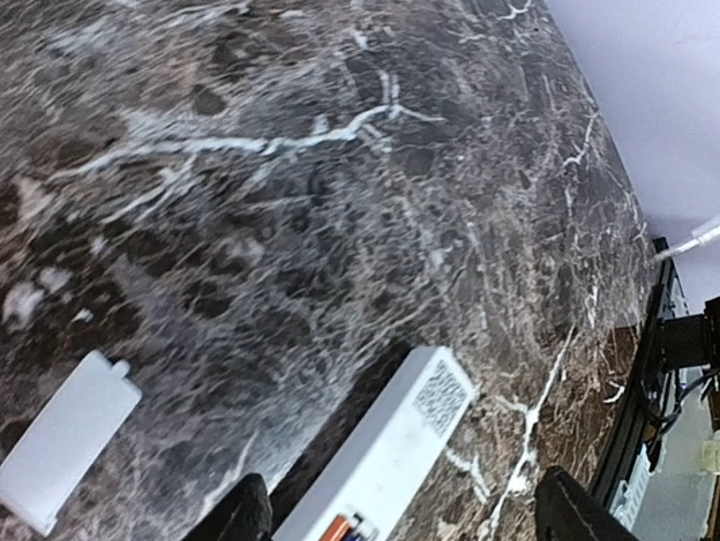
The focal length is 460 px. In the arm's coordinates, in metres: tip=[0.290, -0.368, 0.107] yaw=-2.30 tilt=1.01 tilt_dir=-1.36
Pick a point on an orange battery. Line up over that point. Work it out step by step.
Orange battery: at (339, 528)
Where the gripper would land: (236, 454)
Error right in the picture ≈ 0.034 m
Error up in the picture ≈ -0.029 m
Picture right, in the arm's axes = (cos(yaw), sin(yaw)) = (cos(-2.30), sin(-2.30)) = (-0.666, -0.746)
Picture up, in the arm's axes = (-sin(yaw), cos(yaw)) = (0.746, -0.666)
Move = error right × picture right + error up × picture up = 0.034 × (-0.666, -0.746) + (-0.029) × (0.746, -0.666) = (-0.044, -0.006) m
Goal = tip + move = (0.290, -0.368) + (-0.044, -0.006) = (0.246, -0.374) m
Length of the move = √((-0.044)² + (-0.006)²) = 0.044 m
Lined up before the move (within 0.02 m)? 0.044 ≥ 0.02, so no
